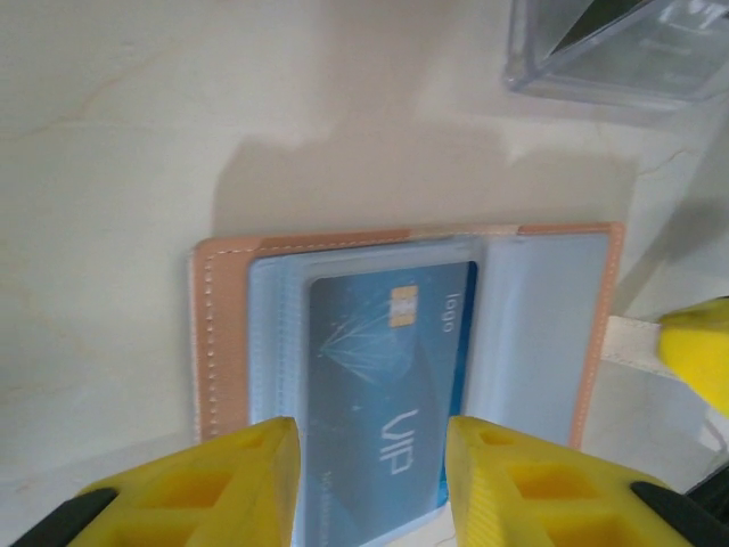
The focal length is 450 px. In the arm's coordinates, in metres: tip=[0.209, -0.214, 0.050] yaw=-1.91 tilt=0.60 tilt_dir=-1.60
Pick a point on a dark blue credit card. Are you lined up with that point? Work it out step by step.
Dark blue credit card: pixel (388, 341)
Where the gripper would land, going straight down: (319, 389)
Error right in the image ≈ 0.020 m
Error up in the image ≈ 0.008 m
Image right, in the arm's axes = (cos(yaw), sin(yaw)) = (cos(-1.91), sin(-1.91)) = (-0.333, -0.943)
Image up, in the arm's axes = (-sin(yaw), cos(yaw)) = (0.943, -0.333)
Move = error right * image right + error up * image up = 0.020 * (-0.333, -0.943) + 0.008 * (0.943, -0.333) = (0.001, -0.022) m
Target = tip + move = (0.209, -0.214) + (0.001, -0.022) = (0.210, -0.236) m
Length of the move = sqrt(0.001^2 + (-0.022)^2) = 0.022 m
Lined up (within 0.02 m)? 0.022 >= 0.02, so no
